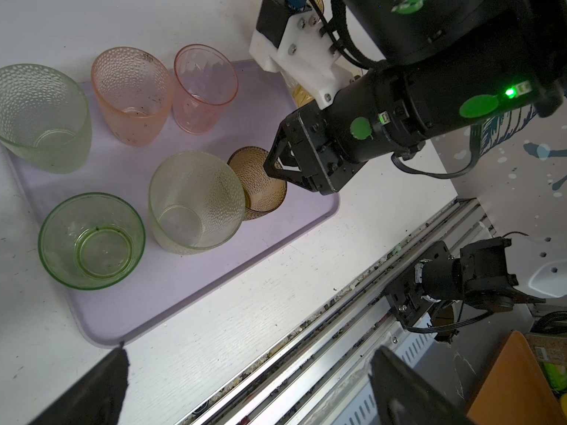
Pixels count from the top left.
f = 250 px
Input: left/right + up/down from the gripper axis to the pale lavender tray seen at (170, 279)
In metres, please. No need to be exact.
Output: 0.09 to the left, 0.10 down
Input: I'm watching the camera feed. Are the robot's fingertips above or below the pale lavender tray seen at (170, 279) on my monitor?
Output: below
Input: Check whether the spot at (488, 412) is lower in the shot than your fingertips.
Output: yes
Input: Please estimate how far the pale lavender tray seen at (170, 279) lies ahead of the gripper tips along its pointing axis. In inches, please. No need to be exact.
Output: 7
